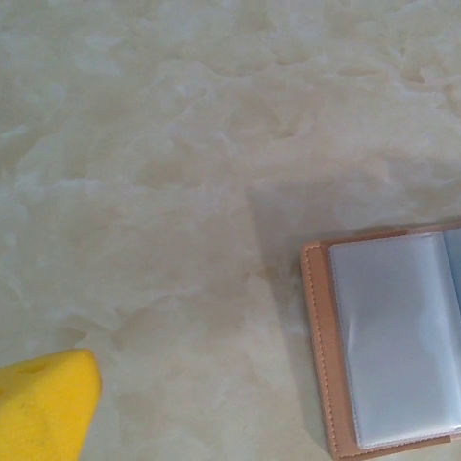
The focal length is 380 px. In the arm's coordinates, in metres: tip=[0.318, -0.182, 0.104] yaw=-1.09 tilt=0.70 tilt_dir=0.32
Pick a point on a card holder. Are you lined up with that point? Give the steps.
Card holder: pixel (408, 304)
Spot straight below the gripper: (259, 347)
Error right in the picture: about 0.074 m
Error up in the picture: about 0.020 m
Picture right, in the arm's axes = (cos(yaw), sin(yaw)) = (cos(-1.09), sin(-1.09)) = (0.462, -0.887)
Picture up, in the arm's axes = (-sin(yaw), cos(yaw)) = (0.887, 0.462)
Move = error right * picture right + error up * picture up = 0.074 * (0.462, -0.887) + 0.020 * (0.887, 0.462) = (0.052, -0.056) m
Target = tip + move = (0.318, -0.182) + (0.052, -0.056) = (0.370, -0.238) m
Distance to move = sqrt(0.052^2 + (-0.056)^2) = 0.076 m
Lined up (within 0.02 m)? 0.076 >= 0.02, so no
